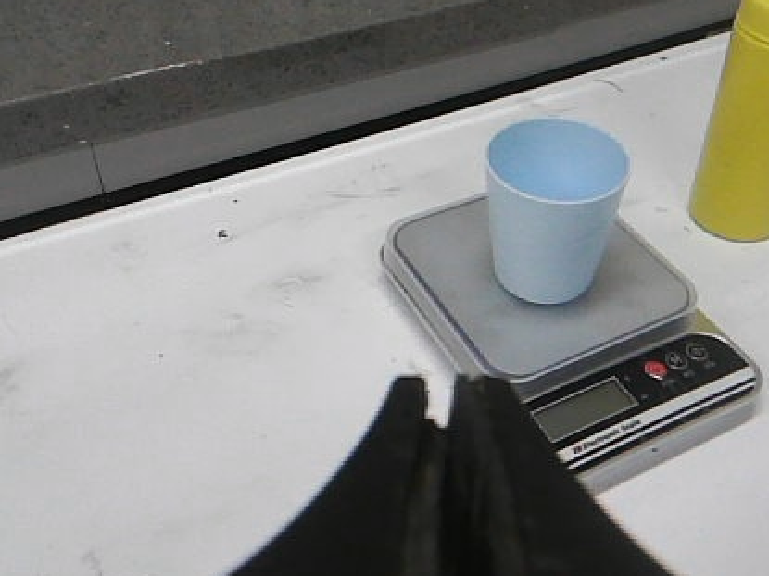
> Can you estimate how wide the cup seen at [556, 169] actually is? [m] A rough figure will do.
0.06 meters
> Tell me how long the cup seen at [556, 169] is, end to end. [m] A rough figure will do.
0.10 meters
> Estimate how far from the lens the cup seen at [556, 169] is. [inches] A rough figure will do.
20 inches
